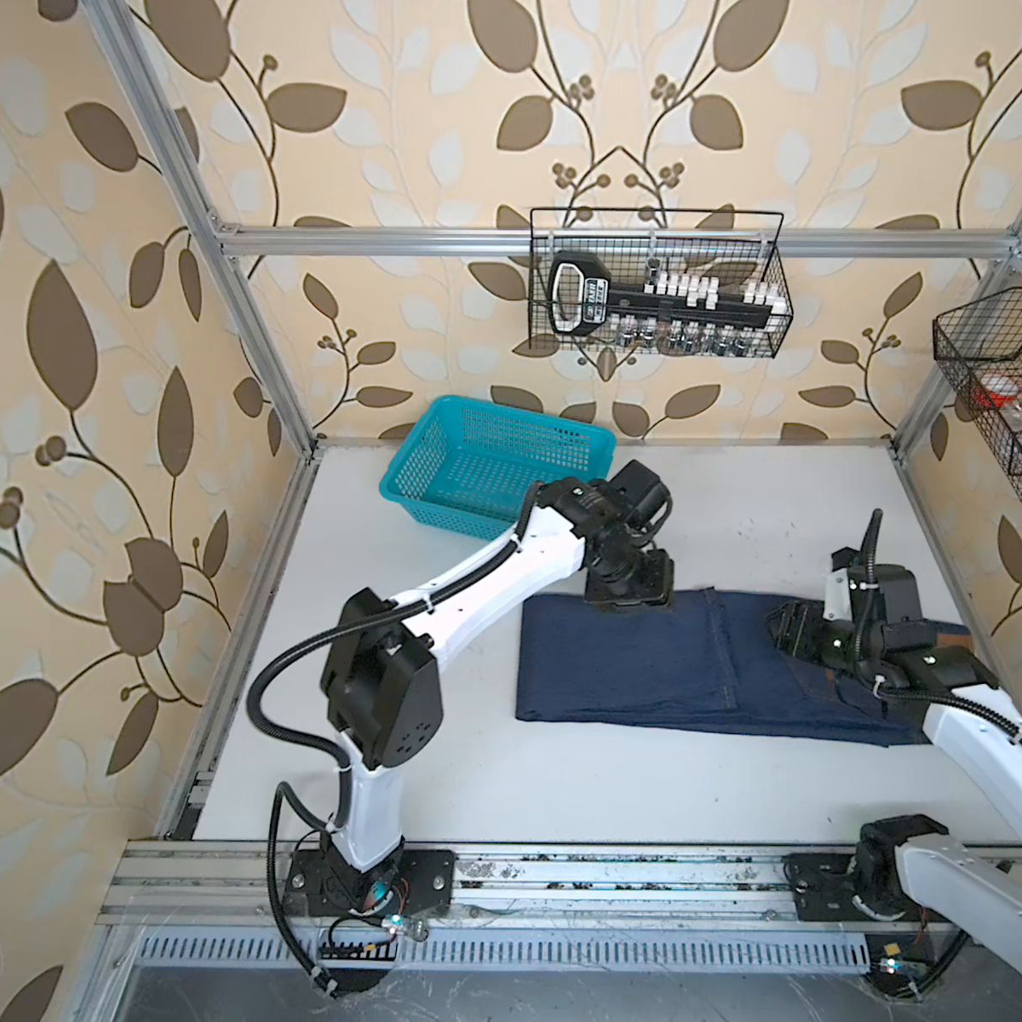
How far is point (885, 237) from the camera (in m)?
0.934
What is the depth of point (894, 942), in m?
0.727
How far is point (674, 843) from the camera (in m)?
0.786
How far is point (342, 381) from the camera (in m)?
1.161
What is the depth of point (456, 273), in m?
0.991
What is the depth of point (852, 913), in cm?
73.4
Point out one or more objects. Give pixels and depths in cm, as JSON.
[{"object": "black socket tool set", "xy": [658, 310], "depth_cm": 86.0}, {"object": "aluminium base rail", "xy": [175, 909], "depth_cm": 73.9}, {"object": "red capped clear container", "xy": [1001, 389], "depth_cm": 82.3}]
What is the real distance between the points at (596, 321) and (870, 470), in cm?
66.5
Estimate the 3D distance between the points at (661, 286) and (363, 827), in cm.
72.0
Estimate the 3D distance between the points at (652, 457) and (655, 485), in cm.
60.1
